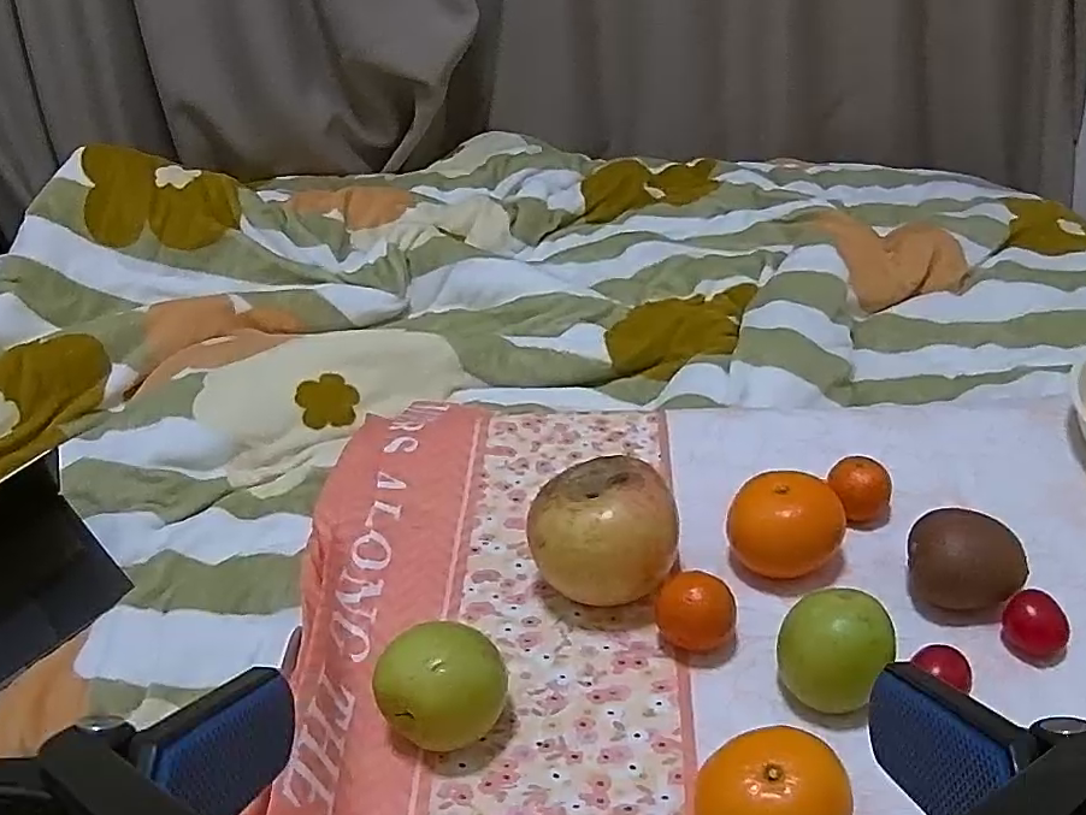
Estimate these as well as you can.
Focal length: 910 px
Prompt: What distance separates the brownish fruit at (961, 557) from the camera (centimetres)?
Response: About 39.9 cm.

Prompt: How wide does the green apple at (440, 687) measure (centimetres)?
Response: That'd be about 5.4 cm.

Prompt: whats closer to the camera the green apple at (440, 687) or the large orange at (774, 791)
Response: The large orange is in front.

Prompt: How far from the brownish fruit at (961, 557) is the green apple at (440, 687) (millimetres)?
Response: Around 245 mm, point to point.

